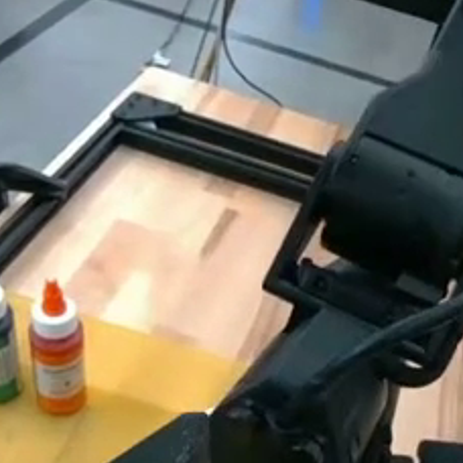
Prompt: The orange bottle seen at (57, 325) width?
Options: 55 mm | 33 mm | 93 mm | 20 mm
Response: 33 mm

